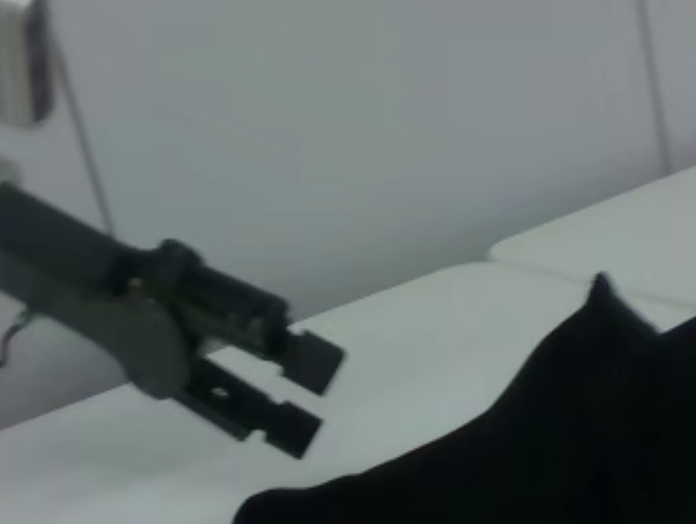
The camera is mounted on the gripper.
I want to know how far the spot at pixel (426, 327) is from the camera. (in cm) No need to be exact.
Approximately 78 centimetres.

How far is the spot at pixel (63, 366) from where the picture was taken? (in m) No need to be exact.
Approximately 0.84 metres.

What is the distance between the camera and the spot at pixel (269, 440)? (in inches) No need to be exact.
Approximately 23 inches.

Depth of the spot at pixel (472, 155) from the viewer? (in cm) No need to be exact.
Approximately 93 centimetres.

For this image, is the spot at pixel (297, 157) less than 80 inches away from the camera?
Yep.

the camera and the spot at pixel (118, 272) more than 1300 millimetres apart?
Nope.

